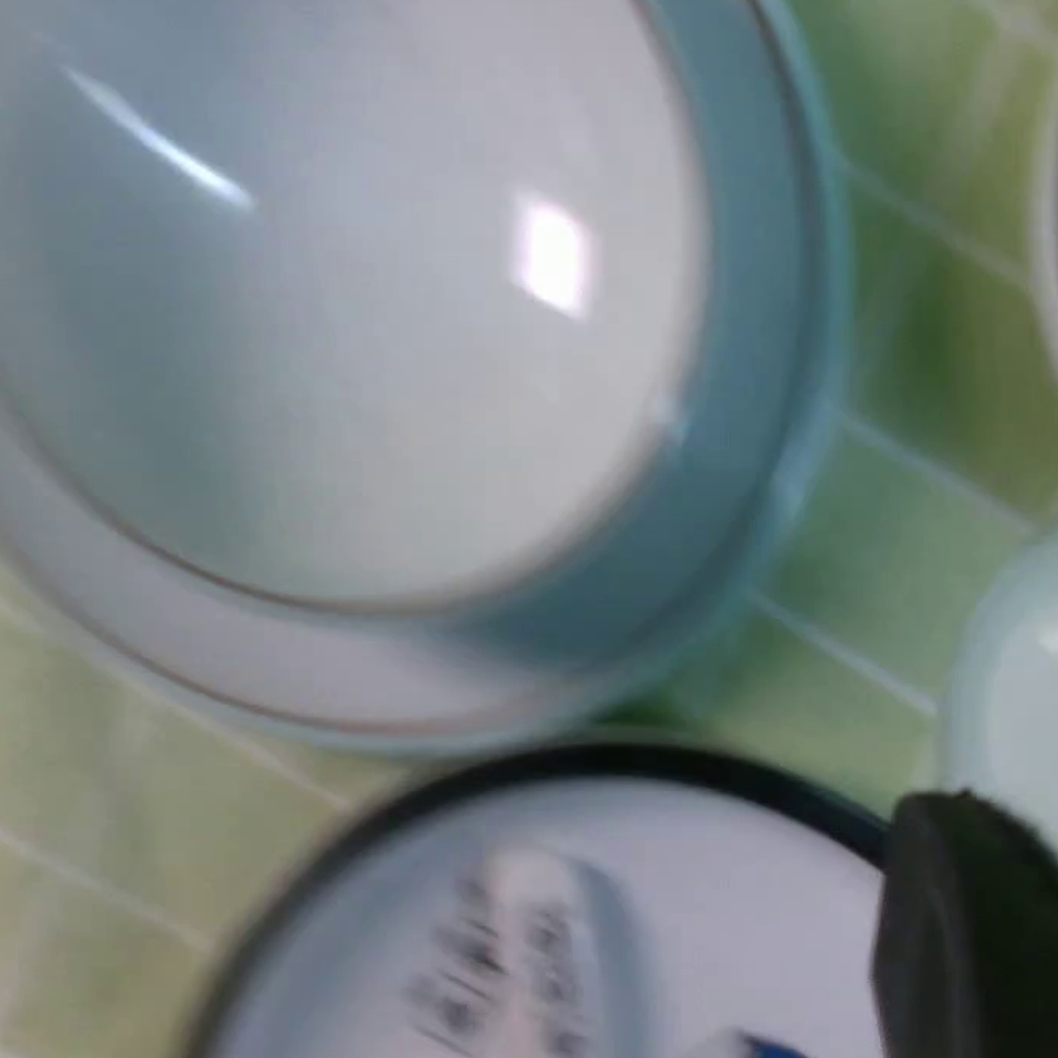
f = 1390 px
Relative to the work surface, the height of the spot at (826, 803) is 0.7 inches.
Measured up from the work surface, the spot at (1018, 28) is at 0.0 inches.
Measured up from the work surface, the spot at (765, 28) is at 0.6 inches.
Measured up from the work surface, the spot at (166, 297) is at 0.6 inches.
